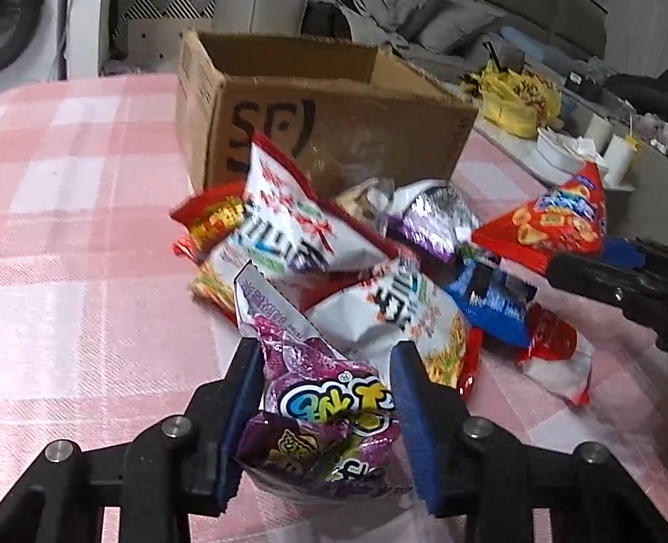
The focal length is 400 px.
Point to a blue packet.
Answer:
(496,295)

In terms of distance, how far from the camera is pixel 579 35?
321.9cm

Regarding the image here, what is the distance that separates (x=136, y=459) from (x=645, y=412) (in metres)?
0.44

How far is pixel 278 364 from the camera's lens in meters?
0.12

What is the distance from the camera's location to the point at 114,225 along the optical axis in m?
0.33

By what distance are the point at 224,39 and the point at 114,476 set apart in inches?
19.70

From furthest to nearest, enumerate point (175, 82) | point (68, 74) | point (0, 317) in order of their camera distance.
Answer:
point (68, 74) > point (175, 82) > point (0, 317)

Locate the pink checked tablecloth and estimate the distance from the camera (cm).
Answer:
[12,242], 27.1 cm

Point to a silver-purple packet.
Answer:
(431, 216)

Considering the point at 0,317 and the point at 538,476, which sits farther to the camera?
the point at 0,317

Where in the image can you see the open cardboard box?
(339,125)

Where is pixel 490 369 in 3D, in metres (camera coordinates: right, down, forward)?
(0.126, 0.080, 0.304)

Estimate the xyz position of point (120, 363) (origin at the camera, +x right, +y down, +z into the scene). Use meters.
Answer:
(-0.137, 0.061, 0.232)

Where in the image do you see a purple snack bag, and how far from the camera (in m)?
(319, 412), 0.114 m

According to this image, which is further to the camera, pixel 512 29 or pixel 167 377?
pixel 512 29

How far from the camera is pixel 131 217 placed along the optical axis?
1.112 feet

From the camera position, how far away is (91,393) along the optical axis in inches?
8.24

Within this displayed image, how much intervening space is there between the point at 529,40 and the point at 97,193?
3.18m

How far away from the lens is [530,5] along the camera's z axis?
9.202 feet

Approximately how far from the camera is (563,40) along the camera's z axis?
125.58 inches

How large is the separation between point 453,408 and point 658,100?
10.478 feet

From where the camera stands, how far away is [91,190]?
35.3 cm
